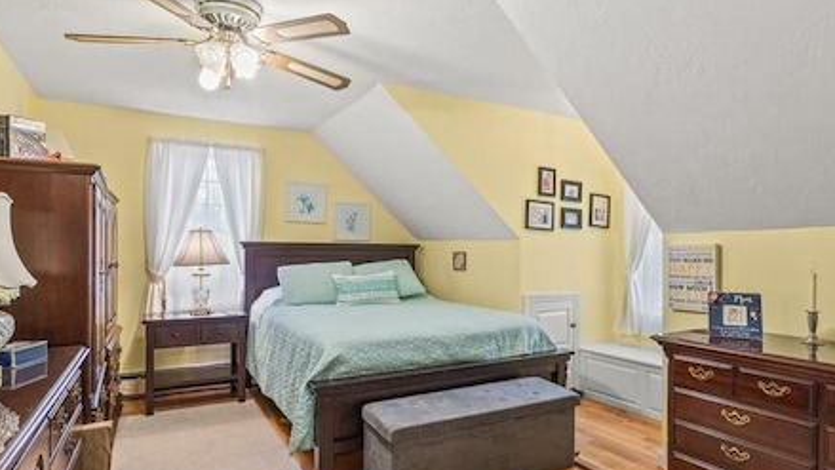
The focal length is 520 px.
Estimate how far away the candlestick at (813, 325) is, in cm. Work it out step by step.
Edge pixels: (813, 309), (813, 347)
Physical size ≈ 15.7 cm
Size in pixels = 347 − 309 = 38 px
Depth = focal length × physical size ÷ size in pixels = 520 × 15.7 ÷ 38 = 214.8 cm
